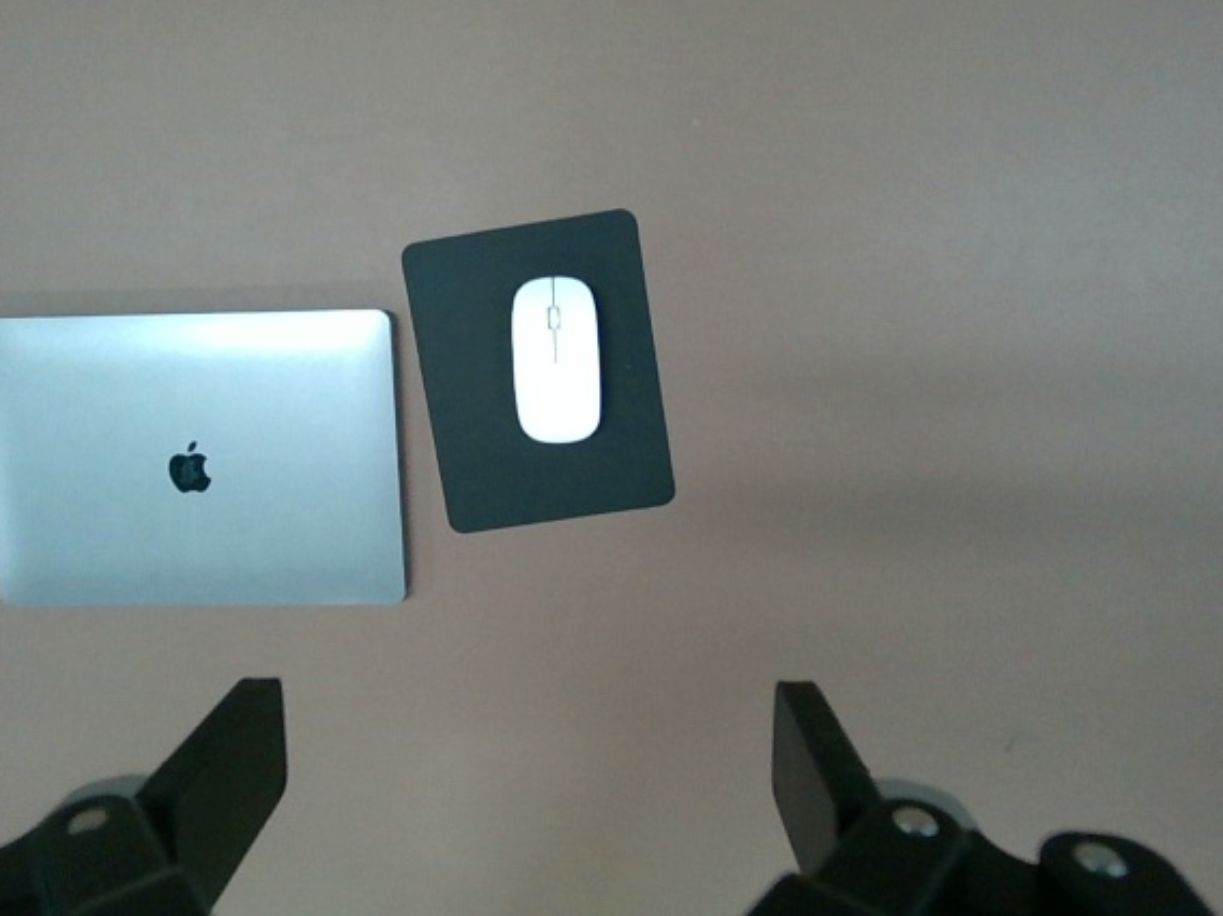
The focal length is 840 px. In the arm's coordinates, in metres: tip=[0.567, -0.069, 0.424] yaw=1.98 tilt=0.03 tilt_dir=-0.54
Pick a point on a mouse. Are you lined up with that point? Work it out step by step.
Mouse: pixel (557, 368)
Going straight down, the gripper lands at: (581, 436)
Gap right in the image ≈ -0.015 m
Gap up in the image ≈ 0.047 m
Image right, in the arm's axes = (cos(yaw), sin(yaw)) = (cos(1.98), sin(1.98)) = (-0.398, 0.917)
Image up, in the arm's axes = (-sin(yaw), cos(yaw)) = (-0.917, -0.398)
Move = gap right × image right + gap up × image up = -0.015 × (-0.398, 0.917) + 0.047 × (-0.917, -0.398) = (-0.037, -0.032) m
New position = tip + move = (0.567, -0.069) + (-0.037, -0.032) = (0.530, -0.101) m
Length of the move = √((-0.037)² + (-0.032)²) = 0.049 m
Lined up (within 0.02 m)? 0.049 ≥ 0.02, so no
